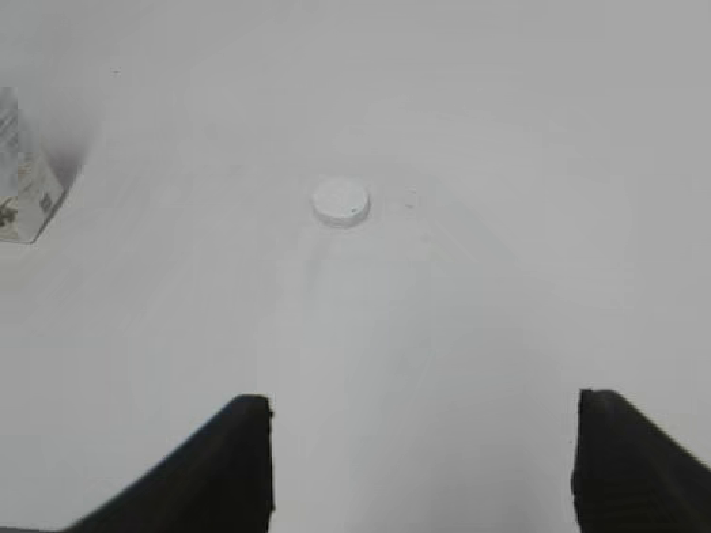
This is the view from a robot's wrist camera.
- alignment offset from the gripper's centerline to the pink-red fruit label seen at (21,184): left 25 cm and down 3 cm
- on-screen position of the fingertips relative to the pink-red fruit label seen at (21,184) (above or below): below
